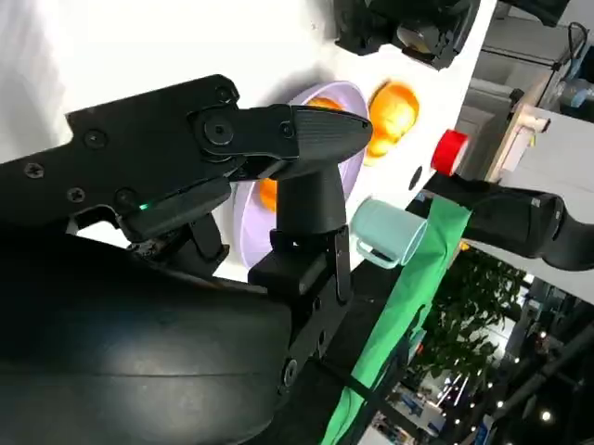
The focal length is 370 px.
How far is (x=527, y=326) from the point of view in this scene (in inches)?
176.56

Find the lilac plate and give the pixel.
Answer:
(243, 227)

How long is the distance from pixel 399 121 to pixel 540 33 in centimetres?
275.5

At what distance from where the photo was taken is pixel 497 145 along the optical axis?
2.184m

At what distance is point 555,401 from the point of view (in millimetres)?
4273

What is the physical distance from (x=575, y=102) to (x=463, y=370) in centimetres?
297.4

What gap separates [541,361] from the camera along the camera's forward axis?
443.5 cm

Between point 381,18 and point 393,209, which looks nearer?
point 381,18

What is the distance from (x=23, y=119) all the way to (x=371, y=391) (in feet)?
2.815

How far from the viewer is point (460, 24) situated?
10.04 inches

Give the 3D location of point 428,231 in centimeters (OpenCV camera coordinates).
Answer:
(41.5, 1.8, 115.1)

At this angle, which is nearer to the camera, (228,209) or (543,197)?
(228,209)

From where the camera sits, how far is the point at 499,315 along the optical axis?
417.0 cm

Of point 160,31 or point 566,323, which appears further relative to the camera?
point 566,323

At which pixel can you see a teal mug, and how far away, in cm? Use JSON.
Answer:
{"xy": [380, 233], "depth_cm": 53.3}

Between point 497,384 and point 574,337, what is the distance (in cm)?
107.3

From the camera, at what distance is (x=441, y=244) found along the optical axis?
1.131 m

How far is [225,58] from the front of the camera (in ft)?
0.698

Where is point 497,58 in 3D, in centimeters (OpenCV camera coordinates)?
(137.2, -114.9, 247.2)
